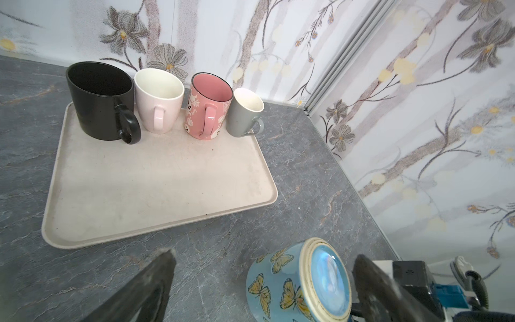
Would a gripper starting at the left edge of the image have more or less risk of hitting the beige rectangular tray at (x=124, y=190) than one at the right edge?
More

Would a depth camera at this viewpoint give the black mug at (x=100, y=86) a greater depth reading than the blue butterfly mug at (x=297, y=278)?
Yes

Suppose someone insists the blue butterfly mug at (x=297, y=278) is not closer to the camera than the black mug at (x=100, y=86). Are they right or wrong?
Wrong

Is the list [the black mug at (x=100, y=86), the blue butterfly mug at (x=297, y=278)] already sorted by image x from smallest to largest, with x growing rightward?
Yes

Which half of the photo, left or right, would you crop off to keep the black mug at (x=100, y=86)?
Right

